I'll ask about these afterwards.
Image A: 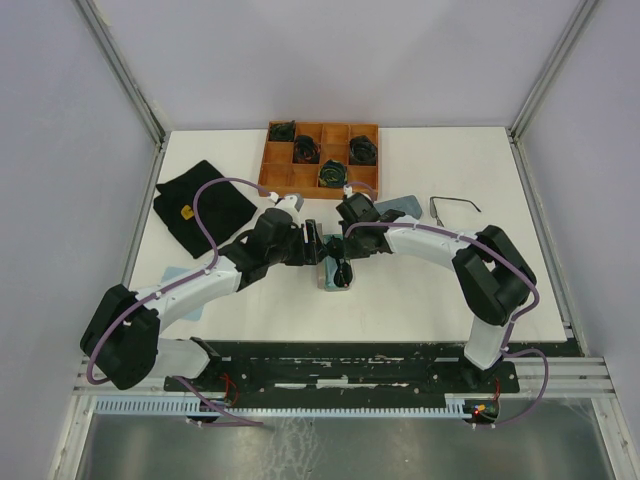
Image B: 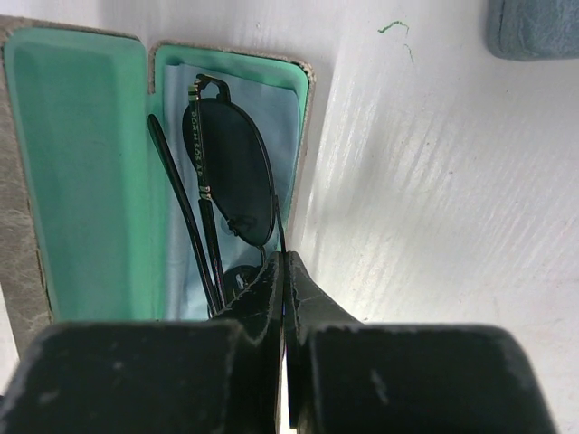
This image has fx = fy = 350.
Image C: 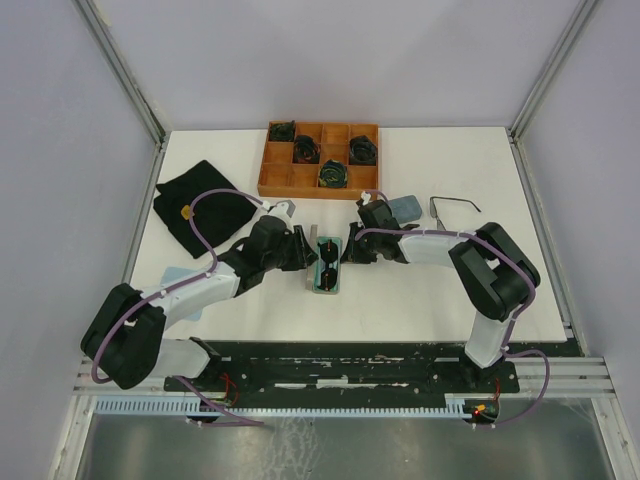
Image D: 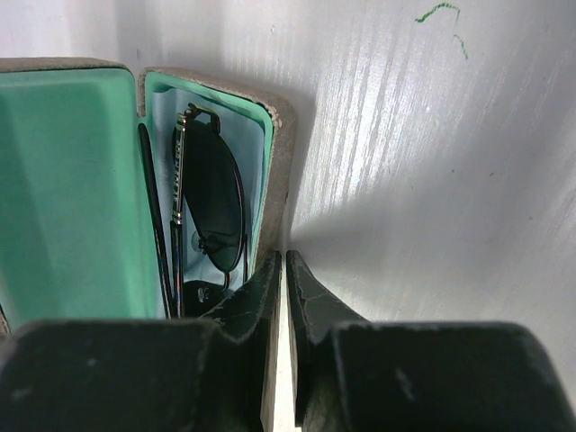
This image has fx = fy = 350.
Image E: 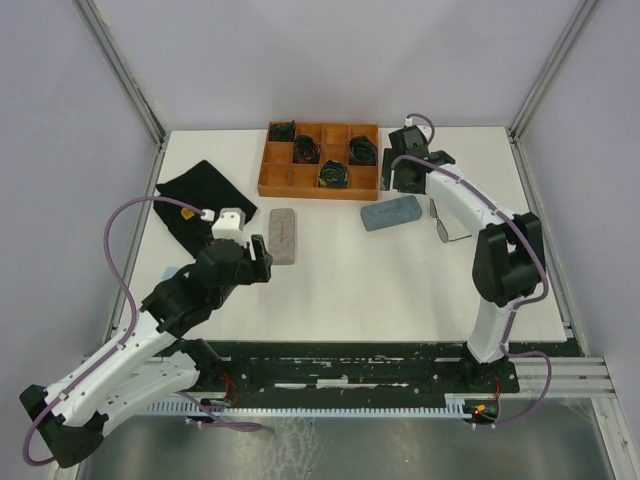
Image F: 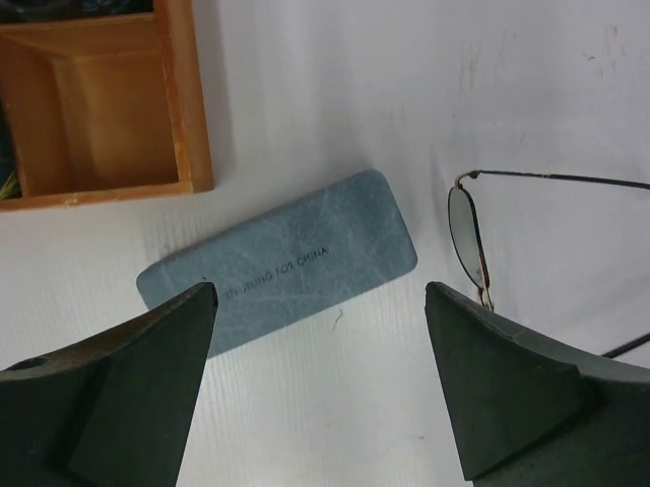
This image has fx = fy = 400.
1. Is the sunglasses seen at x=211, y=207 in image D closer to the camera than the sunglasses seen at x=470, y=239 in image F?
yes
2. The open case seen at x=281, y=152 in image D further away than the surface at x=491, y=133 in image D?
yes
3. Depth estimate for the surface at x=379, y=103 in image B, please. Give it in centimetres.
14.3 cm
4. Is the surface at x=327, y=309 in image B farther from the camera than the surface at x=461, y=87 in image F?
no
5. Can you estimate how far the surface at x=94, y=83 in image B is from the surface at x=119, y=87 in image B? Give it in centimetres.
1.2 cm
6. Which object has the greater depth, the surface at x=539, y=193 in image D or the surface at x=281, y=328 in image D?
the surface at x=281, y=328 in image D
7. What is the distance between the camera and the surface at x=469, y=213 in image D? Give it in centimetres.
10.6 cm
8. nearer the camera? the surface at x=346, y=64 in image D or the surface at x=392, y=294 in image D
the surface at x=346, y=64 in image D
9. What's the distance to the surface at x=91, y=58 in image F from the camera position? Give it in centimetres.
23.4 cm
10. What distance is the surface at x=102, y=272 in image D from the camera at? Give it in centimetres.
15.1 cm
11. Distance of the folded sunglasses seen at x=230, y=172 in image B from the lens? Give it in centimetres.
14.9 cm
